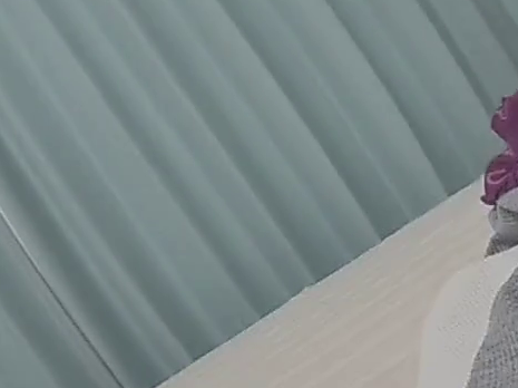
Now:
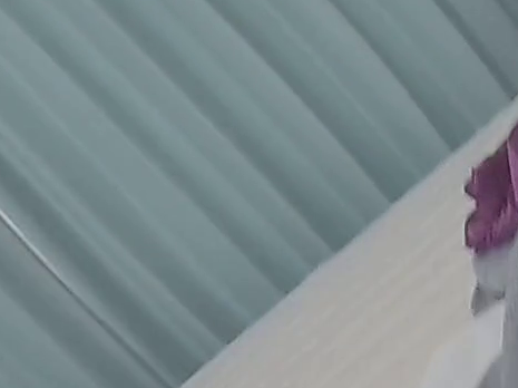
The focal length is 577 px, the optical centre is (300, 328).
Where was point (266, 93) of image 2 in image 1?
[278, 119]
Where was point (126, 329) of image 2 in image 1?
[97, 337]
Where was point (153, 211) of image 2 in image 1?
[145, 220]
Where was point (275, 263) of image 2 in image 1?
[261, 292]
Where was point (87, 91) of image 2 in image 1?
[101, 90]
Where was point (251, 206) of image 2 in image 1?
[245, 230]
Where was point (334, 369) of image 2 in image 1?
[317, 358]
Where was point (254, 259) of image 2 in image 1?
[240, 284]
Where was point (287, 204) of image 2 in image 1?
[282, 233]
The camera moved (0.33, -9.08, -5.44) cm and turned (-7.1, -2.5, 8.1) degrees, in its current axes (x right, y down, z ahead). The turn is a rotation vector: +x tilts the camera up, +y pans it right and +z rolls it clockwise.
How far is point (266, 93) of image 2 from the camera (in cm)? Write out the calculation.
Match in image 1: (278, 119)
Lens distortion: too large to triangulate
Estimated depth ≈ 135.4 cm
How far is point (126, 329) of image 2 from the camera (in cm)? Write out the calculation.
Match in image 1: (97, 337)
Lens distortion: too large to triangulate
Estimated depth ≈ 154.9 cm
